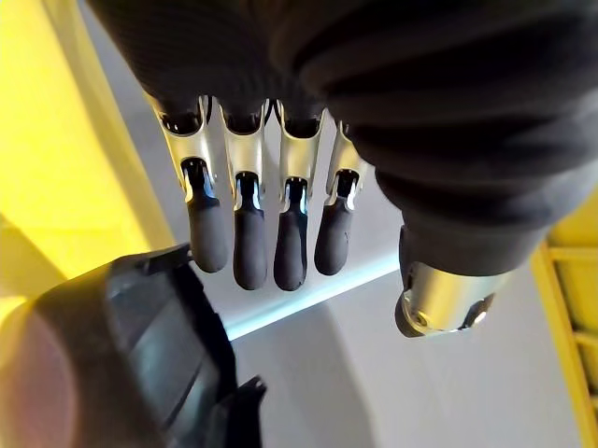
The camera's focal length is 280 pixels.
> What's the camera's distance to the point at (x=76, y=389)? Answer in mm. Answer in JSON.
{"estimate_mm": 73}
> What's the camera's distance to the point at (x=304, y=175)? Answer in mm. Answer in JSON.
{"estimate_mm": 142}
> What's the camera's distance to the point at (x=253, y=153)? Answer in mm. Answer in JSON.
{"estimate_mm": 141}
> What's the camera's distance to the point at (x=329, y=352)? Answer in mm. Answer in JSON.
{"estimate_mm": 825}
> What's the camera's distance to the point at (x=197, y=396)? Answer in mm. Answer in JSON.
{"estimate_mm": 130}
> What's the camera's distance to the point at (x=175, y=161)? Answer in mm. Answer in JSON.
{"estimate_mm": 122}
